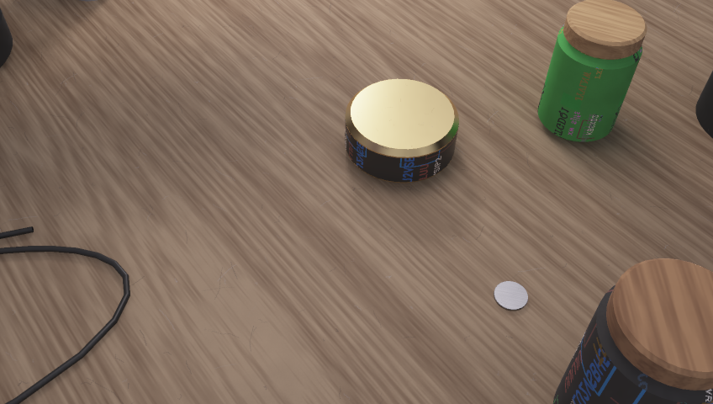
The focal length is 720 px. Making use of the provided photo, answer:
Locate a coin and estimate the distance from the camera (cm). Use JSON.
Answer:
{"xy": [510, 295], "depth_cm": 46.6}

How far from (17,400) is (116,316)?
72mm

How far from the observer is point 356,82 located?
0.606 meters

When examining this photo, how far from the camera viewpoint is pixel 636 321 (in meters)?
0.318

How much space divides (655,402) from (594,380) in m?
0.032

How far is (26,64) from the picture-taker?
61.5 cm

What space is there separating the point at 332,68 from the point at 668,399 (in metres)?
0.396

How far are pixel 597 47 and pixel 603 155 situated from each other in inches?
3.79

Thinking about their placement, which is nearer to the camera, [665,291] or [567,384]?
[665,291]

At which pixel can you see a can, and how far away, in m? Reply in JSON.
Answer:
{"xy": [400, 130], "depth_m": 0.518}

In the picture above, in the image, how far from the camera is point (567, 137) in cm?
55.5

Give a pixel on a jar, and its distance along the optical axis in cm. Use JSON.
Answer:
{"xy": [591, 69], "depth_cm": 50.4}

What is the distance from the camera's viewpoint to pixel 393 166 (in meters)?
0.514

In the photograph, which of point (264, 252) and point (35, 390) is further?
point (264, 252)

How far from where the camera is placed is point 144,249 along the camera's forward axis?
0.488 metres

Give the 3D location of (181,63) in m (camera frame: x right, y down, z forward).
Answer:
(-0.152, -0.120, 0.619)

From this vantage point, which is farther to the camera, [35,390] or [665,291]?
[35,390]

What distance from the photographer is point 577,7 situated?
1.692 feet

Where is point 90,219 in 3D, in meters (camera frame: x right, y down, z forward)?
(-0.188, 0.012, 0.505)

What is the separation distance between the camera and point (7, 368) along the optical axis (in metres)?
0.429
